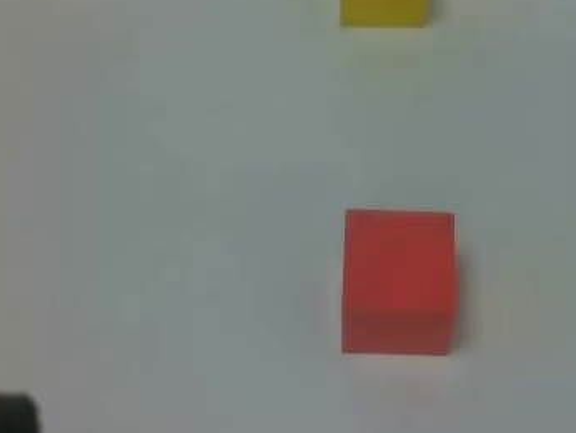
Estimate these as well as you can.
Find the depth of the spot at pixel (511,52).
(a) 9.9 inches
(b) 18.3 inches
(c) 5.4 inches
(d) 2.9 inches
b
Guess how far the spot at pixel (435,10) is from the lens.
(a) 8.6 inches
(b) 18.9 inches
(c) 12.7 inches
b
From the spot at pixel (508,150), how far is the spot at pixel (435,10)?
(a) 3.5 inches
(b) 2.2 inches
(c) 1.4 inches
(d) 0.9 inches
a
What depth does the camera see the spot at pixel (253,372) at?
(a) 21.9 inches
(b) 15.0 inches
b
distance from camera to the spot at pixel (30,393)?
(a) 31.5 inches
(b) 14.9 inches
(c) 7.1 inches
b
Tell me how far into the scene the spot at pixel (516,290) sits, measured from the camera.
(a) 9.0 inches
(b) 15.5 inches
b
